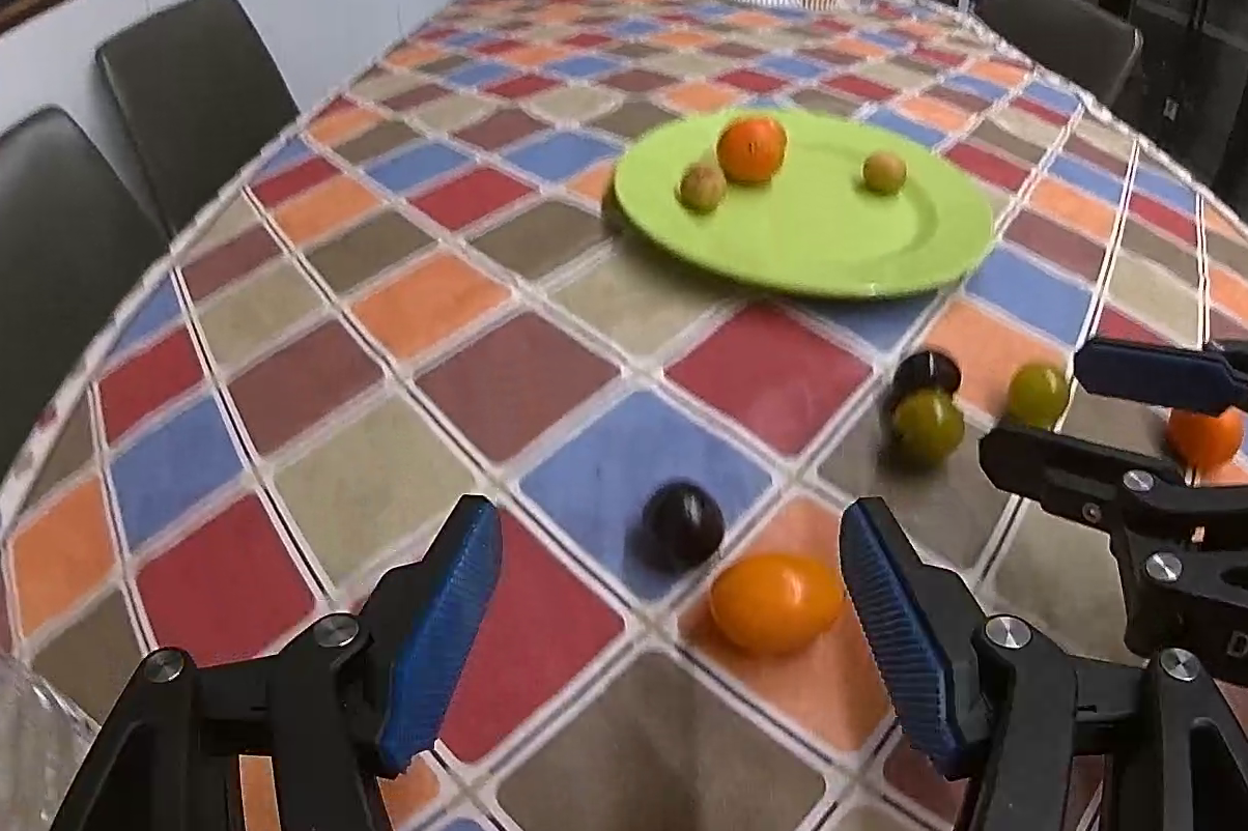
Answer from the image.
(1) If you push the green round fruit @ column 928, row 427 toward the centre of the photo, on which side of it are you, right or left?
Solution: right
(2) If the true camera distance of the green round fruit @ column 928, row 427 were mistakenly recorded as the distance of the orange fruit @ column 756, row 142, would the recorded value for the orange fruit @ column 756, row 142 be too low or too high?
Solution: too low
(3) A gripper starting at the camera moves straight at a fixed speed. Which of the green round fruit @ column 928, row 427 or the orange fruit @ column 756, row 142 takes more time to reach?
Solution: the orange fruit
